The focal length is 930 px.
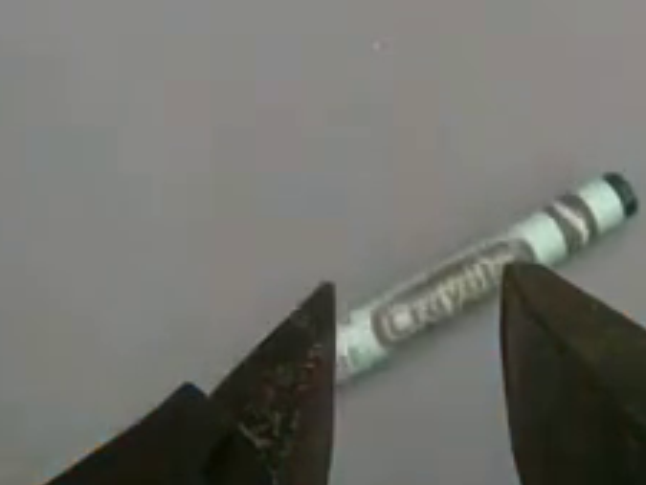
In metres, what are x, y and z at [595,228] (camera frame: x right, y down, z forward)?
(0.046, -0.003, 0.159)

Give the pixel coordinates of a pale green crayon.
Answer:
(489,274)

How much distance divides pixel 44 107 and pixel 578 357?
11.2 cm

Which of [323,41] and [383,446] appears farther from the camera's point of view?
[323,41]

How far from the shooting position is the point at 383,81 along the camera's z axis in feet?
0.55

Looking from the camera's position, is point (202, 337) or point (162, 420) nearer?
point (162, 420)

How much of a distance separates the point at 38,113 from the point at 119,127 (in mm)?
15

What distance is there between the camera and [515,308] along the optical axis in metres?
0.10

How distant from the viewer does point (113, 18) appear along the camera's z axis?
0.17 meters

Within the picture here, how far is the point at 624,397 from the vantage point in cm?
7.4

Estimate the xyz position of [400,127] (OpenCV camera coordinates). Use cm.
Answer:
(1.4, -2.0, 16.3)

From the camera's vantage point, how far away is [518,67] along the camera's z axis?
16.8cm

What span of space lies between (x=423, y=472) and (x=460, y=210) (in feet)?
0.14

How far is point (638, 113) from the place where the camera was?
0.546 feet

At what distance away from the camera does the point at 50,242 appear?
0.15 meters

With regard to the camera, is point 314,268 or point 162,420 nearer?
point 162,420

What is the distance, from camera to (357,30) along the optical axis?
169mm
